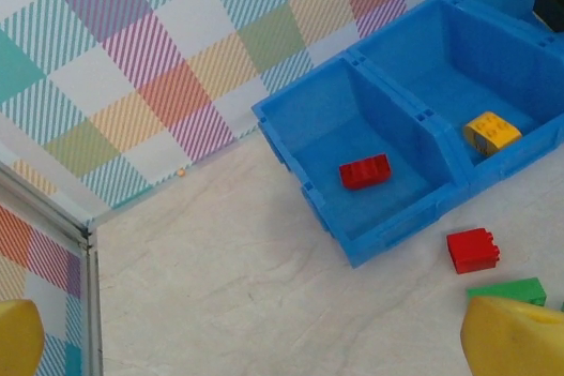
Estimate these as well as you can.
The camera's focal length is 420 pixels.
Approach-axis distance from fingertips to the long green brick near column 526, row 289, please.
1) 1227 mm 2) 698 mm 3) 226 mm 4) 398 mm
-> 3) 226 mm
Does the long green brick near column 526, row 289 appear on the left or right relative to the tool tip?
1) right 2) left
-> 1) right
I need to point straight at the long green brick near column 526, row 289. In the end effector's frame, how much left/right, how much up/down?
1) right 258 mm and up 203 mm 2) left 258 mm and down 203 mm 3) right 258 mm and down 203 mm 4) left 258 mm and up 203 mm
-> 3) right 258 mm and down 203 mm
